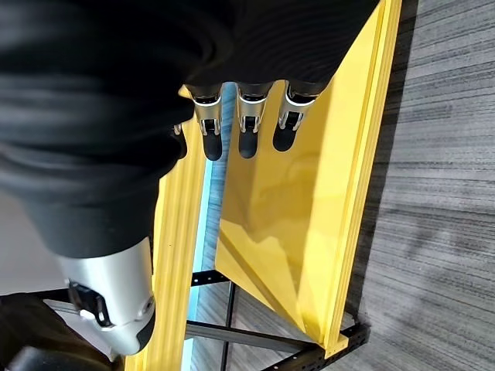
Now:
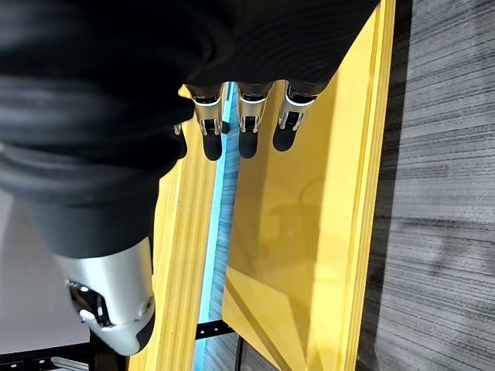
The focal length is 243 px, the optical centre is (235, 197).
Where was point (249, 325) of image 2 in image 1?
[243, 271]
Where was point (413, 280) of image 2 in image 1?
[405, 223]
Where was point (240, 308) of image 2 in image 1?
[233, 257]
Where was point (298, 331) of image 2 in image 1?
[291, 273]
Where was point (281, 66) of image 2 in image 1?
on the gripper
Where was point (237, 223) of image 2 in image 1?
[231, 176]
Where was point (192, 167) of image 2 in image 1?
hidden
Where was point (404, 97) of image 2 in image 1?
[413, 35]
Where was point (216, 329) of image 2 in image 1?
[209, 278]
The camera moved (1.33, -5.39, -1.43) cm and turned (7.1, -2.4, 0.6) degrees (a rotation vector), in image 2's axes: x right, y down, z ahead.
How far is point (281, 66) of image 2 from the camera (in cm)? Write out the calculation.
Same point in image 1: it moves with the camera, so can't triangulate
Depth by eye: about 7.7 cm
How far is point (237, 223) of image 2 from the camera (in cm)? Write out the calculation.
Same point in image 1: (231, 176)
Lens distortion: small
Corrected for the turn = (231, 176) rotated by (-7.1, 2.4, -0.6) degrees = (241, 206)
Disparity in y = 206 - 223 = -17 px
Pixels from centre = 206 - 197 = 9 px
Depth = (focal length * move down - pixels from centre * move ahead) / disparity = (243 * (-5.39) - 9 * (-1.43)) / (-17) = (-1309.77 - (-12.87)) / (-17) = -1296.9 / (-17) = 76.3 cm
